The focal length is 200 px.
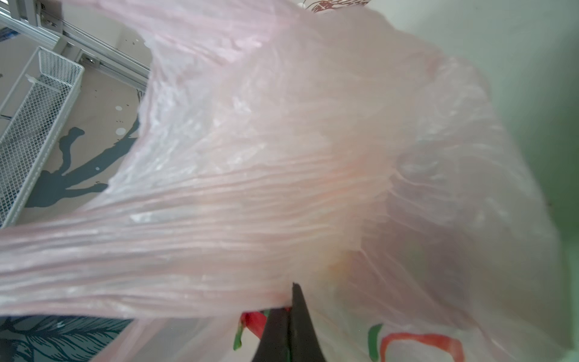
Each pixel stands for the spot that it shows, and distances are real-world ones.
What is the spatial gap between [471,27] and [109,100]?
0.64 meters

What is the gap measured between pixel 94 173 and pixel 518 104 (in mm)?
640

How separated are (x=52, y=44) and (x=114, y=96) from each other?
114 millimetres

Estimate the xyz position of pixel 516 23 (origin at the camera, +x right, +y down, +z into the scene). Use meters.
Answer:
(0.218, -0.138, 0.194)

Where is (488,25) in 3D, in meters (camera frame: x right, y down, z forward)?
(0.206, -0.147, 0.209)

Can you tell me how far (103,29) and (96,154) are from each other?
0.24m

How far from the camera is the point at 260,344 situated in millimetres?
62

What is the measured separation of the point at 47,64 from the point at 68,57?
68mm

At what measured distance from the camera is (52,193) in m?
0.36

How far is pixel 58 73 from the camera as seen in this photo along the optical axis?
354 mm

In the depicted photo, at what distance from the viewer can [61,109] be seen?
1.129ft

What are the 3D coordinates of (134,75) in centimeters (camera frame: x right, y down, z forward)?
(-36.0, -22.5, 47.4)

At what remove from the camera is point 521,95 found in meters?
0.17

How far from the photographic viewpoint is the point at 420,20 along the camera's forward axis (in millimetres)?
252

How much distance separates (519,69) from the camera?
18.2 cm

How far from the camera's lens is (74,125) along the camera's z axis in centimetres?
40.5

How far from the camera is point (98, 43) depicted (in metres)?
0.43
